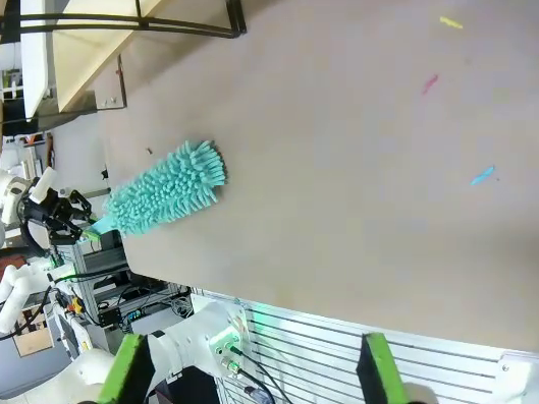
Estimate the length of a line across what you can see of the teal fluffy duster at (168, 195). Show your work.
Real size ≈ 10.9 cm
Opposite edges: (151, 169), (183, 216)
Size in pixels = √((183 - 151)² + (216 - 169)²) = 57 px
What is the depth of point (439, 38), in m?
0.29
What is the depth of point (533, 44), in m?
0.22
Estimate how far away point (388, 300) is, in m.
0.42
